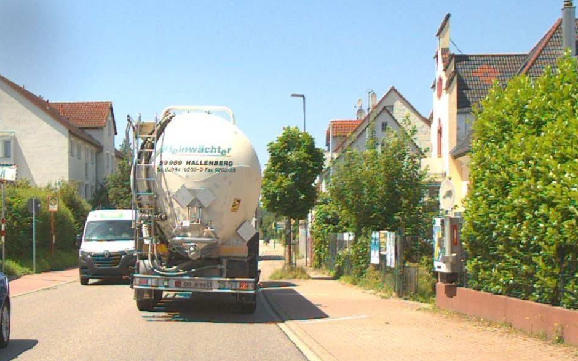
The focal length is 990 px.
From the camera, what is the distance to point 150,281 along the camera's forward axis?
58.2 ft

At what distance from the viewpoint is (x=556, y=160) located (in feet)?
47.1

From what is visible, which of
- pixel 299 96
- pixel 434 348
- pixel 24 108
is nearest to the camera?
pixel 434 348

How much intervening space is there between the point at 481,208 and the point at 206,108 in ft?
17.5

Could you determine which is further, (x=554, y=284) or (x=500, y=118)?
(x=500, y=118)

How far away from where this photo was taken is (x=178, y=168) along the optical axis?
17972 millimetres

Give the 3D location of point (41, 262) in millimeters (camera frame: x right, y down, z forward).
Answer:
(-9989, 3127, 39383)

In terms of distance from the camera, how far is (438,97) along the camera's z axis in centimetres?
5817

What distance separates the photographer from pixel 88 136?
3012 inches

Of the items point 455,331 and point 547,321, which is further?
point 455,331

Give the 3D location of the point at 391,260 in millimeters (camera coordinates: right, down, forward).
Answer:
(2688, 2018, 26502)

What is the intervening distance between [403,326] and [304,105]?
1346 inches

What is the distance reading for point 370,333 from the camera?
52.3ft

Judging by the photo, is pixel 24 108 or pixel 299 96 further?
pixel 24 108

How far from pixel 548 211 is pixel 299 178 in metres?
21.2

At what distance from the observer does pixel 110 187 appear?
2764 inches

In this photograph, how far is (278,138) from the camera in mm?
35447

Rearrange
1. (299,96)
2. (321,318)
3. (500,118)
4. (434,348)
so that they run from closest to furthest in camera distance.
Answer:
(434,348) → (500,118) → (321,318) → (299,96)

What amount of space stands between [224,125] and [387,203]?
12935 millimetres

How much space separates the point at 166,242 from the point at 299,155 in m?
16.9

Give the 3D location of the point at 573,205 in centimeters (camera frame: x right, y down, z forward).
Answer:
(386, 33, 1400)

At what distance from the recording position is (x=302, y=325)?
697 inches

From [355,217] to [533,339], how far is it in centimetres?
1807
